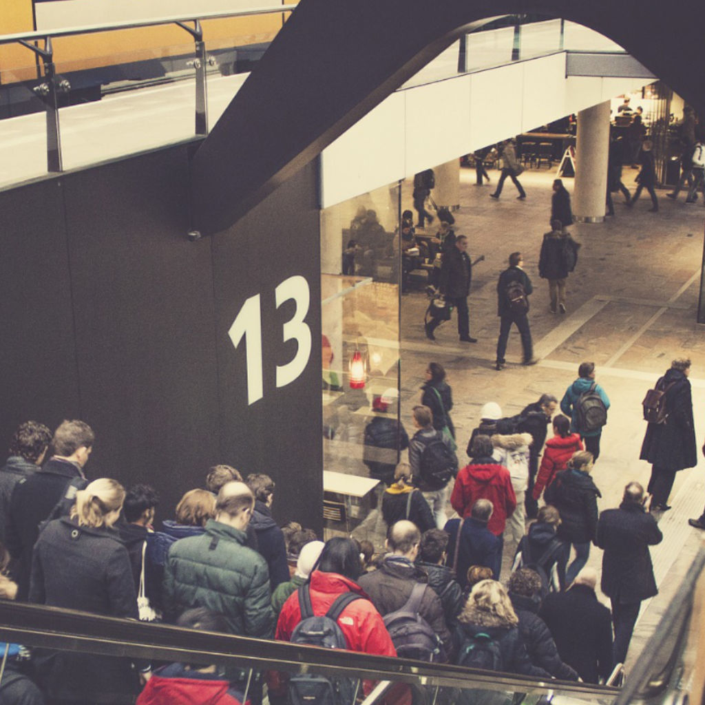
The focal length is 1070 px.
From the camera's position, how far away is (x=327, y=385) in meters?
10.2

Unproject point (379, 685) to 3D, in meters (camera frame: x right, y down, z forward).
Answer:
(0.10, 1.17, 3.77)

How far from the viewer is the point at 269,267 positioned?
28.7 ft

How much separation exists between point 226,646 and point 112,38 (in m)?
6.22

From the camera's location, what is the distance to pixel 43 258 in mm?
6340

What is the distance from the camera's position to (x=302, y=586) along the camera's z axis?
4.92 metres

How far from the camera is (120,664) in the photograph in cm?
285

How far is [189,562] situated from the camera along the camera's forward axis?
493 centimetres

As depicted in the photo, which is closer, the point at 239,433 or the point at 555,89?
the point at 239,433

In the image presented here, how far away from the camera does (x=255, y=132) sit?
7.08 m

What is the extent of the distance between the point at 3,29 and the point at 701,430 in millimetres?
8535

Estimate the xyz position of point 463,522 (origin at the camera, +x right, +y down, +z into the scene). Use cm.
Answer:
(79, 122, 769)

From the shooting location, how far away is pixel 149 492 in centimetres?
530

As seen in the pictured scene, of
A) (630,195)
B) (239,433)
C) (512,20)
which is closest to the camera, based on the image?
(239,433)

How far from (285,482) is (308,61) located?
406 centimetres

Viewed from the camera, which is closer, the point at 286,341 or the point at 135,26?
the point at 135,26

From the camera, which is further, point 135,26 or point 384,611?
point 135,26

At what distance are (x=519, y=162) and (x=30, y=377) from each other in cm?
2349

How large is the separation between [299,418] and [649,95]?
24.9m

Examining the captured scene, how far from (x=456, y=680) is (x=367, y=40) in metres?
3.80

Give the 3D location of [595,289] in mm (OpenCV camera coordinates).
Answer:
(4318, -1121, 19094)

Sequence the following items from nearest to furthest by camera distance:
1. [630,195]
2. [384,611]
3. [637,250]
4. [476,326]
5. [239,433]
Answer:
[384,611] < [239,433] < [476,326] < [637,250] < [630,195]

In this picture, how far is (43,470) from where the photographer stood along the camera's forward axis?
516 centimetres
